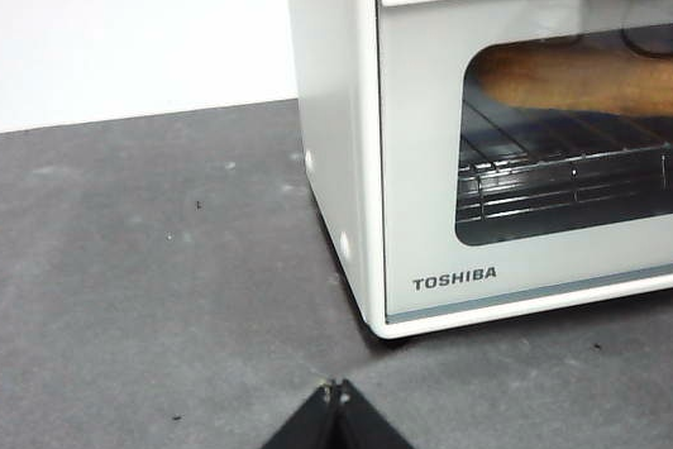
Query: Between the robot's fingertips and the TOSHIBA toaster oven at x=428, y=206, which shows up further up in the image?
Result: the TOSHIBA toaster oven at x=428, y=206
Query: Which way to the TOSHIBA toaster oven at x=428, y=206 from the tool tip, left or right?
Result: right
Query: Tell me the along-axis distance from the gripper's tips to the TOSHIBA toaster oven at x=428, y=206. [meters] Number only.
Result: 0.134
